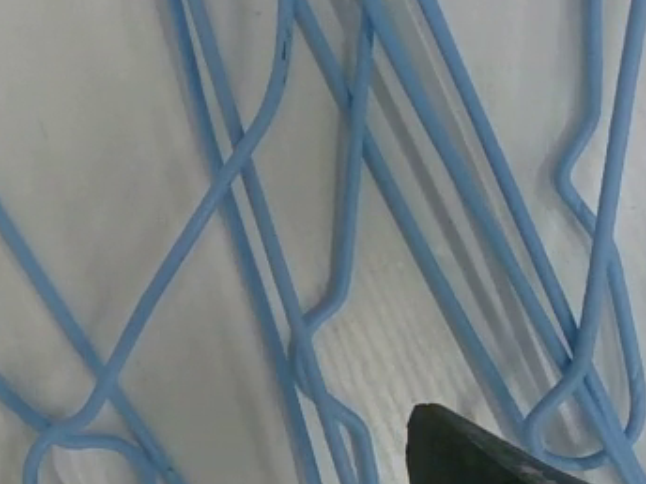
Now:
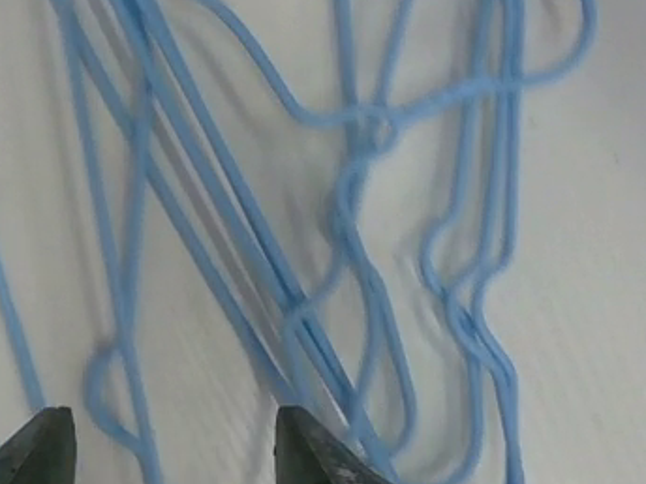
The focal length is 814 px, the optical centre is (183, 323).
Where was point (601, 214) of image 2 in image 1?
out of view
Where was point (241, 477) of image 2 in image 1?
hidden
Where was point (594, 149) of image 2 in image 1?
out of view
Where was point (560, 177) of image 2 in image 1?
out of view
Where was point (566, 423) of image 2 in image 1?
out of view
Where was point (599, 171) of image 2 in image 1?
out of view
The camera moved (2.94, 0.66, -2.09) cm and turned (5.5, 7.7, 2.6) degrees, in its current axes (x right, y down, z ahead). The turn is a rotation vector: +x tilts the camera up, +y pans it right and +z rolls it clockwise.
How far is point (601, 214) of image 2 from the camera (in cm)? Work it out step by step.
In image 1: out of view, so can't triangulate
Depth by eye: about 26.8 cm
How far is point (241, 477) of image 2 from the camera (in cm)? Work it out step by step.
In image 1: hidden, so can't triangulate
Depth by eye: about 24.1 cm
